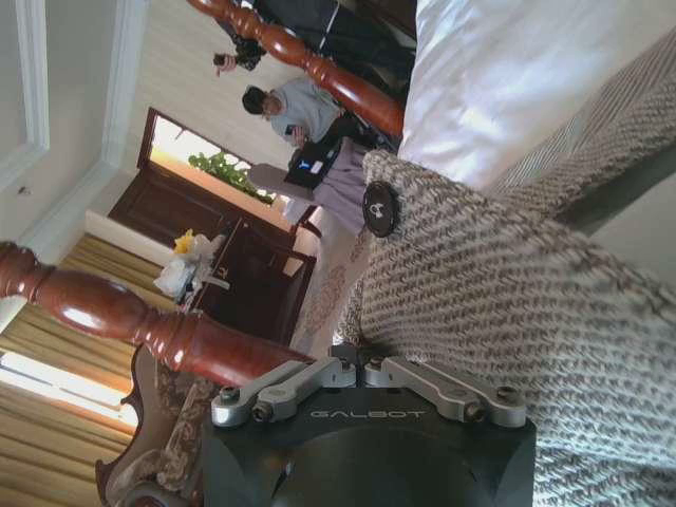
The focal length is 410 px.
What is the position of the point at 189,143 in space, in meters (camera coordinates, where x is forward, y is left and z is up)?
(4.669, 1.623, 1.286)

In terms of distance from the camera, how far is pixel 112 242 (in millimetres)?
4904

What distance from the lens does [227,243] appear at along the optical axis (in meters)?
3.46

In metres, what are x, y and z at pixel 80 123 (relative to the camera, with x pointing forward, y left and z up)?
(3.918, 2.408, 1.278)

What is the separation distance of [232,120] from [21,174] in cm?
188.9

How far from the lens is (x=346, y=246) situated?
3131mm

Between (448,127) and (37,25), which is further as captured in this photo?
(37,25)

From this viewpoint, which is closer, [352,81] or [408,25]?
[352,81]

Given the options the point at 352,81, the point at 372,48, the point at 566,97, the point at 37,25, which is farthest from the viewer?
the point at 37,25

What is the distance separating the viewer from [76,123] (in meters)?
3.82

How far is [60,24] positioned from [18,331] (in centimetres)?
310.8

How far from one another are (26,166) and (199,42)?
179.0 centimetres

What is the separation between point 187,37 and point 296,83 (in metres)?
1.23

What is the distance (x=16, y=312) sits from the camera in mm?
4164

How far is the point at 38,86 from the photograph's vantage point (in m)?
3.07

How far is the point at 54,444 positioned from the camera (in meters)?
3.94

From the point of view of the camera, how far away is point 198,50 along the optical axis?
145.90 inches
